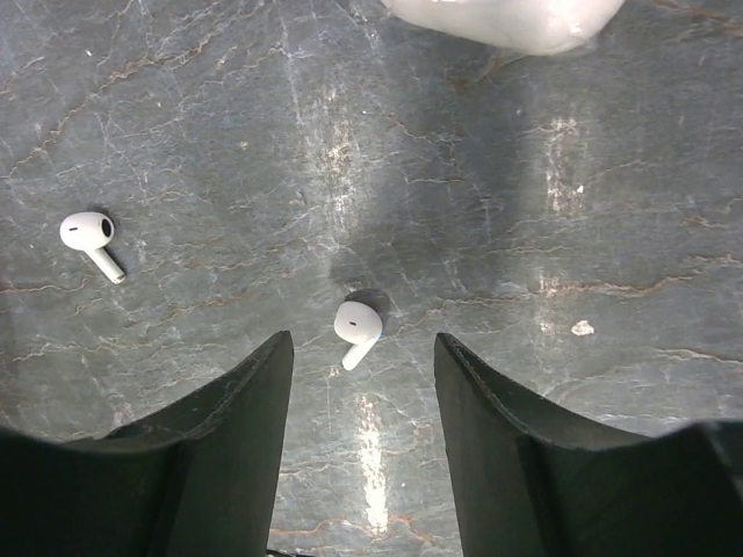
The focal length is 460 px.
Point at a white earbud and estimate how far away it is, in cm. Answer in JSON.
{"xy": [86, 232], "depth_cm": 17.5}
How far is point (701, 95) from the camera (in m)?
0.12
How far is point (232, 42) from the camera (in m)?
0.15
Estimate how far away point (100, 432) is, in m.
0.24
